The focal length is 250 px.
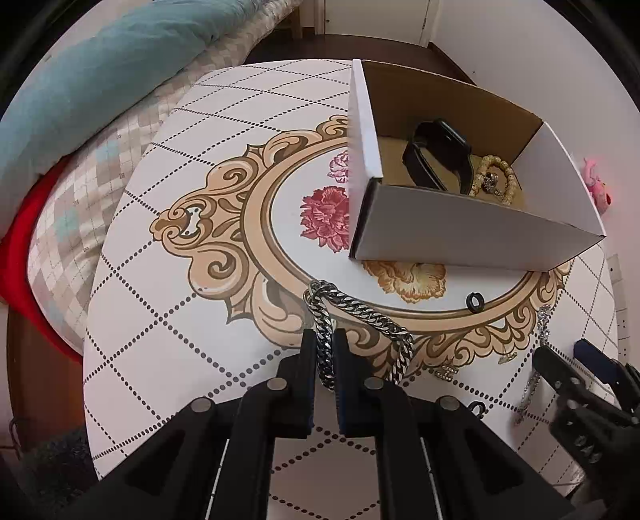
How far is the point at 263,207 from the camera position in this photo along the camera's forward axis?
0.154 metres

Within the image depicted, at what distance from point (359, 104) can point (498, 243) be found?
0.330ft

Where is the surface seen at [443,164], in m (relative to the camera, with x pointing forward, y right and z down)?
(0.169, 0.099, -0.087)

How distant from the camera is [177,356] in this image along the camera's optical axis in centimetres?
12.1

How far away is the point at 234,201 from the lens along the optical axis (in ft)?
0.511

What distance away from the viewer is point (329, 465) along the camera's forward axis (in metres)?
0.103

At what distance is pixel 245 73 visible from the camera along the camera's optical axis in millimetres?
226

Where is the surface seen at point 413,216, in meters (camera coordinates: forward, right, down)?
(0.095, 0.037, -0.023)

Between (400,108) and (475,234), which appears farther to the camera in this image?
(400,108)

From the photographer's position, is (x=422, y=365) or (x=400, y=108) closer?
(x=422, y=365)

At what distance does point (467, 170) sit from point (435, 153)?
0.034 m

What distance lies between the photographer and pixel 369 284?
138 millimetres

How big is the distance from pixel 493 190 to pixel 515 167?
0.187ft

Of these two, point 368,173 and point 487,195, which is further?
point 487,195

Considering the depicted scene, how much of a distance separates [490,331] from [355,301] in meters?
0.093

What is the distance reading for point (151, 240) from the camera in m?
0.146

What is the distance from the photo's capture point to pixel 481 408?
0.111 metres
